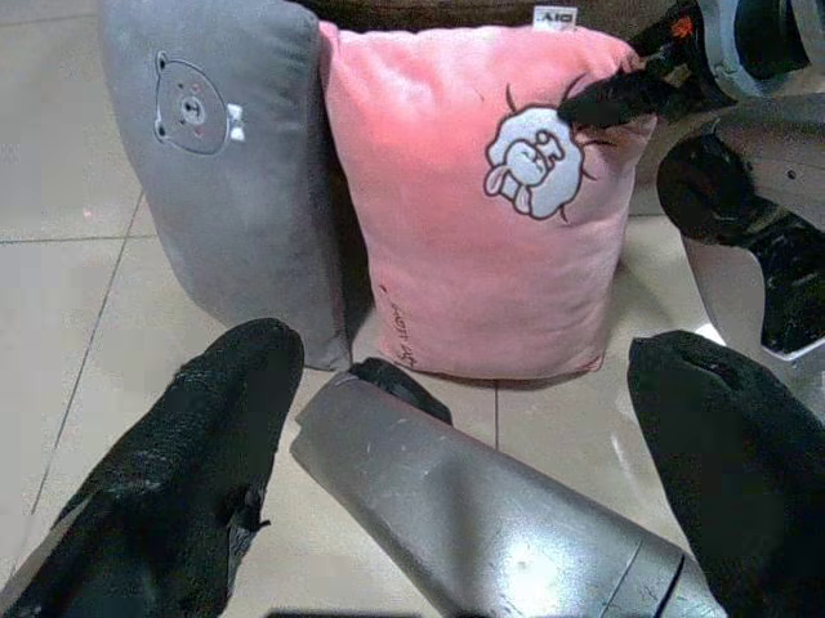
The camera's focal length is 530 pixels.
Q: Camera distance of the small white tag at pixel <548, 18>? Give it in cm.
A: 38.1
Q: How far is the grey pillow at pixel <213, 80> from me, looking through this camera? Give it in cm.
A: 41.0
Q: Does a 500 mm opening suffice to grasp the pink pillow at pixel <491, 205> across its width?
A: Yes.
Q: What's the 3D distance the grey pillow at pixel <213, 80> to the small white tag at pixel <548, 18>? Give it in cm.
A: 26.1
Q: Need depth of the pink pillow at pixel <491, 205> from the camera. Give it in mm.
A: 417
